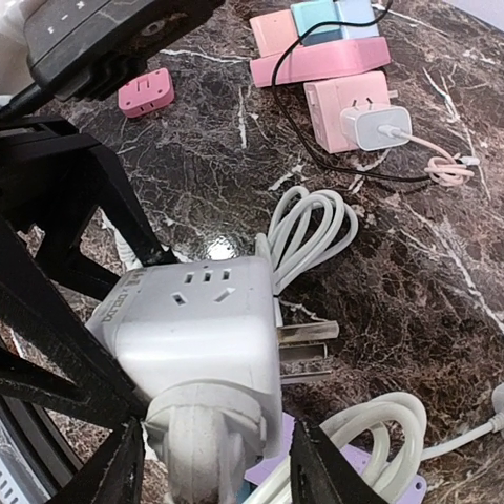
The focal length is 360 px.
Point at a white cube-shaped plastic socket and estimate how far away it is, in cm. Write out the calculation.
Location: (180, 324)
Endpoints: (120, 364), (277, 350)
Size in pixels = √((277 - 120)² + (364 - 350)²) = 158 px
Real size ≈ 4.2 cm
Depth = focal length × real size / size in pixels = 360 × 4.2 / 158 = 9.6 cm
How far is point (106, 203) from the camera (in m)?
0.137
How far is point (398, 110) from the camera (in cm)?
21.1
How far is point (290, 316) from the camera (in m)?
0.275
